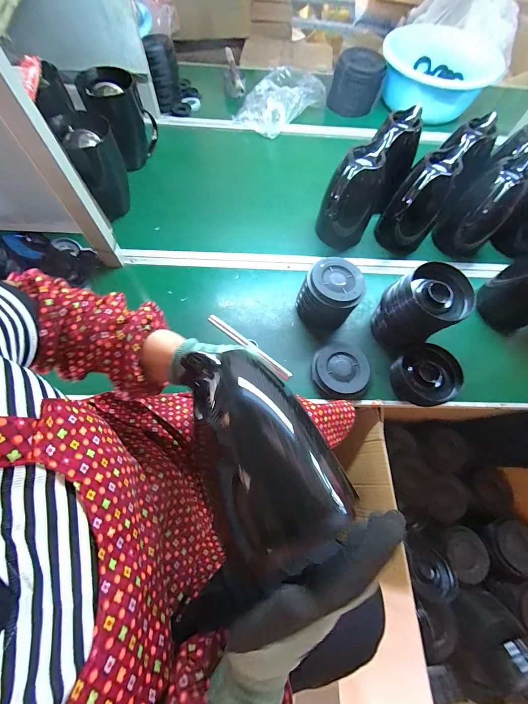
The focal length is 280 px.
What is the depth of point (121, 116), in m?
0.675
